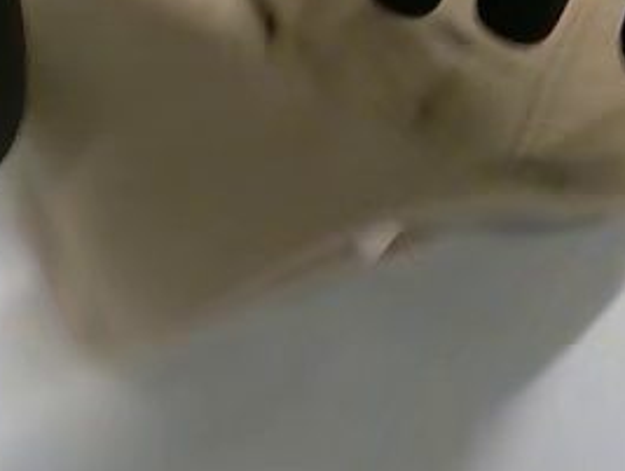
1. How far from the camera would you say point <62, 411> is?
0.153 metres
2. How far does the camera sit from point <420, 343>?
0.191 metres
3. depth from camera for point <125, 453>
0.153 metres
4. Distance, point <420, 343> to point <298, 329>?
0.027 metres
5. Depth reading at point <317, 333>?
0.181 metres
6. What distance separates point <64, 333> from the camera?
0.162 metres
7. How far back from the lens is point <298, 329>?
0.181 metres
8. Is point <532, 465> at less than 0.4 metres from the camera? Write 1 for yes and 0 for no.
1
